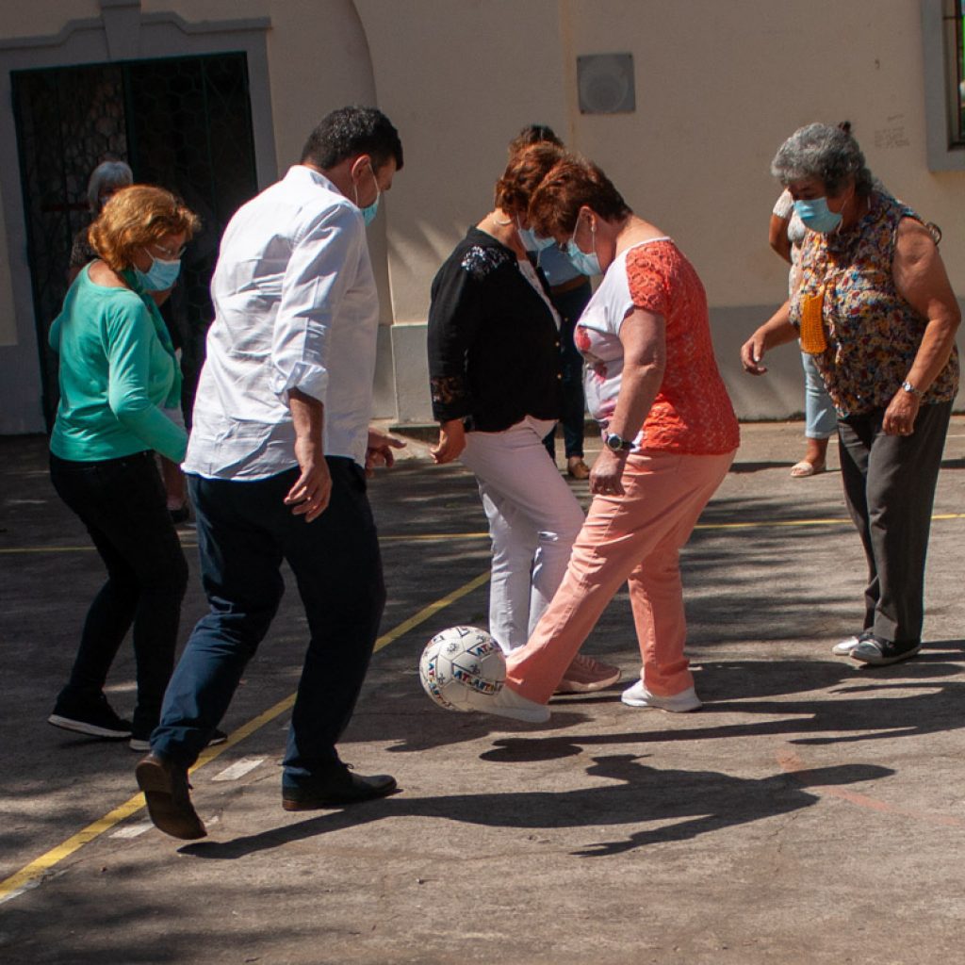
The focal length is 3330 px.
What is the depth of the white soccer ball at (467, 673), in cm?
1030.3
